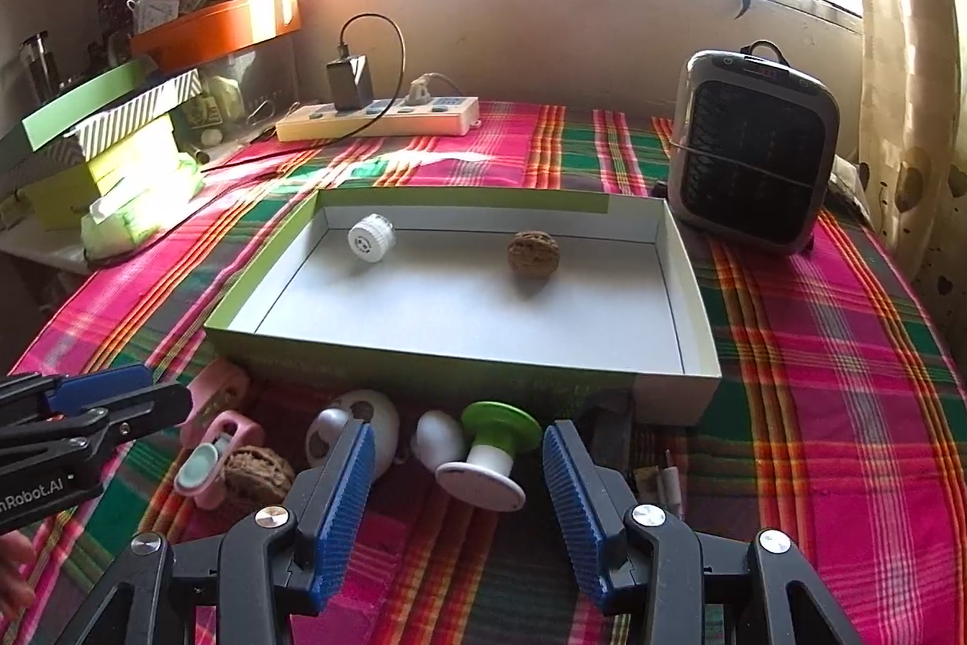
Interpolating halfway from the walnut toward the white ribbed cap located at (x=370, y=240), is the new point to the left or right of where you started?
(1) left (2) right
(1) left
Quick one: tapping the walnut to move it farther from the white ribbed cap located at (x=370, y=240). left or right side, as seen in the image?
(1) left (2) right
(1) left
